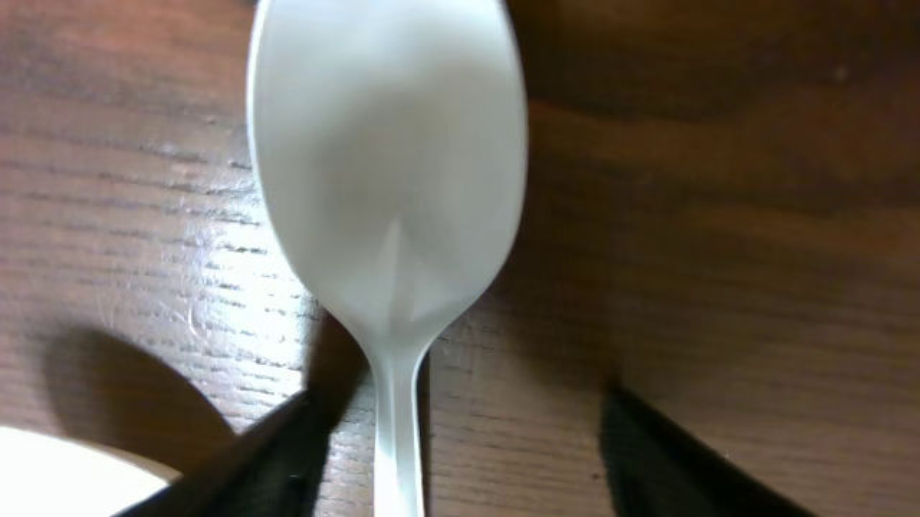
Query: How far above or below the gripper's pointing line is the bowl near (65, 481) in the wrist camera image? A rough figure will do.
Result: down 13 mm
Query: To center the gripper on the bowl near (65, 481), go left or right?
a) left
b) right
Result: a) left
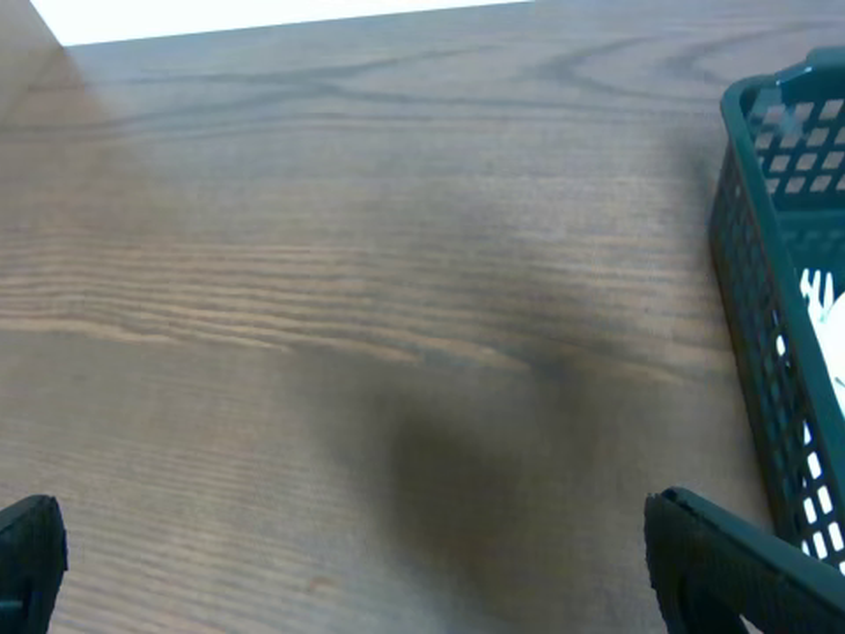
Query: To center the gripper on the black basket near (789, 302), go left or right?
a) left
b) right
Result: b) right
